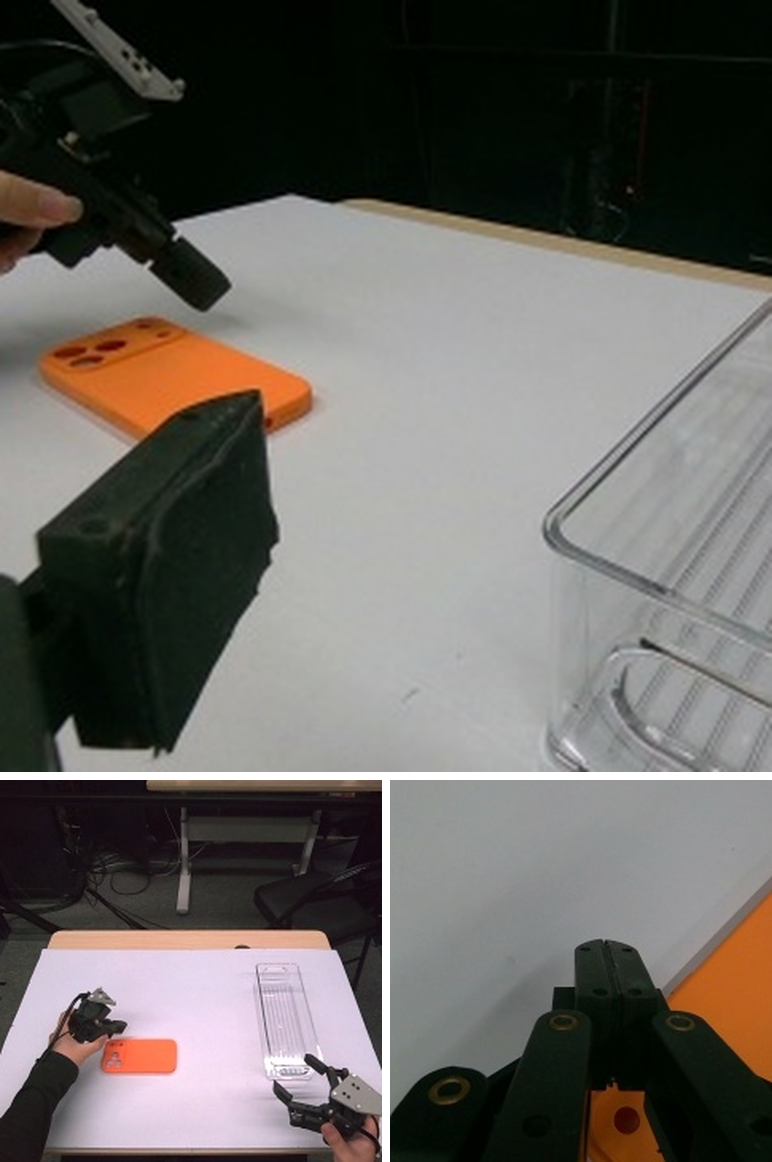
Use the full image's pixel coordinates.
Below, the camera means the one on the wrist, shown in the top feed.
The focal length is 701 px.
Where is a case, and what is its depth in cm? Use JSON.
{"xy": [175, 371], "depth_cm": 35.7}
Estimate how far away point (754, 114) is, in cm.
182.2
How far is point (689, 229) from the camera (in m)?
2.070
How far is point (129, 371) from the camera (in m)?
0.357
